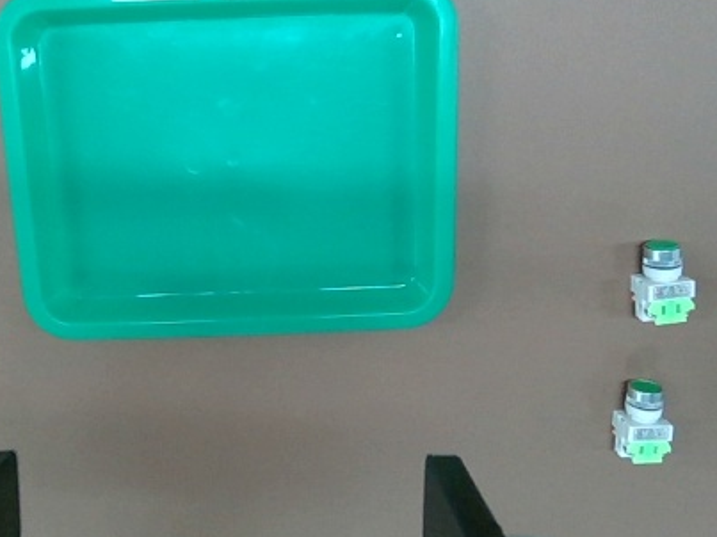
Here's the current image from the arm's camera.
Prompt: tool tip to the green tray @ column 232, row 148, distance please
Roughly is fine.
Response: 39 cm away.

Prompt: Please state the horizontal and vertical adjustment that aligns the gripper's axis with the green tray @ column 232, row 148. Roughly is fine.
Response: It's 2 cm to the left and 8 cm up in the gripper's frame.

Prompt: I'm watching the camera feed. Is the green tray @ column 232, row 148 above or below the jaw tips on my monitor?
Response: In the frame, the green tray @ column 232, row 148 is above the jaw tips.

